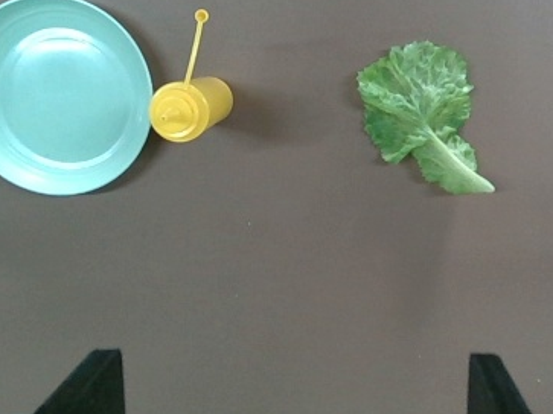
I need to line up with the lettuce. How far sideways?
Right by 9.1 cm.
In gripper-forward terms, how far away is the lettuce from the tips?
43.4 cm.
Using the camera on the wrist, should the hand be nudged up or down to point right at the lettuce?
Up.
